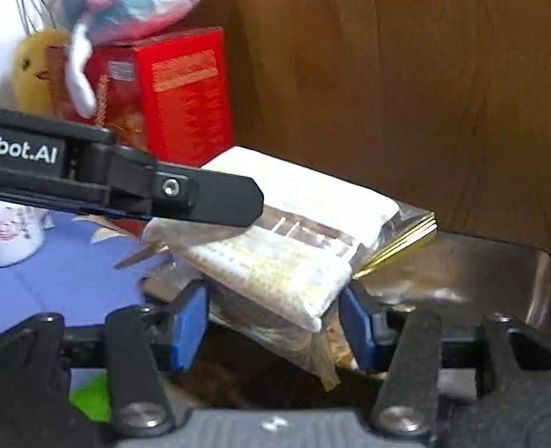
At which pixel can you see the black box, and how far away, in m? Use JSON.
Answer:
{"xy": [478, 272], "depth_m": 0.221}

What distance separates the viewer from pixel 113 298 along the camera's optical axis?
0.343 metres

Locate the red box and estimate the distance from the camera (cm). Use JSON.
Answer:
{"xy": [160, 95], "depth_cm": 34.6}

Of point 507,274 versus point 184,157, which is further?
point 184,157

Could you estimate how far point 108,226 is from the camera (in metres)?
0.440

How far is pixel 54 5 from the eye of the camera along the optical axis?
371 millimetres

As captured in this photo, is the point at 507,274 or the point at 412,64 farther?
the point at 412,64

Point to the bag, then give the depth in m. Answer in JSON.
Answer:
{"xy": [284, 260], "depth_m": 0.135}

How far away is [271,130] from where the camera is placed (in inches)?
17.32

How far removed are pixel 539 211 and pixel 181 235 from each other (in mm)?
284

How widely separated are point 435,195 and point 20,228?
40.2 centimetres

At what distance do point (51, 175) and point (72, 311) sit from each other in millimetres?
275

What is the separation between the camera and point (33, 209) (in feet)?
1.382

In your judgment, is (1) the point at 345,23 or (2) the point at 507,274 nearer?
(2) the point at 507,274

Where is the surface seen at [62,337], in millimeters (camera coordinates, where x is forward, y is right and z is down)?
(80, -43, 24)

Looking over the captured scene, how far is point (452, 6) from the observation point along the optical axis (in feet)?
0.877

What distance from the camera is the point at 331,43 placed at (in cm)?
34.8

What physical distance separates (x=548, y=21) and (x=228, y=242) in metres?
0.256

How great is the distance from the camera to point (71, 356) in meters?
0.083

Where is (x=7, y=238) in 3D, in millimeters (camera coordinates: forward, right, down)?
(389, -272, 20)
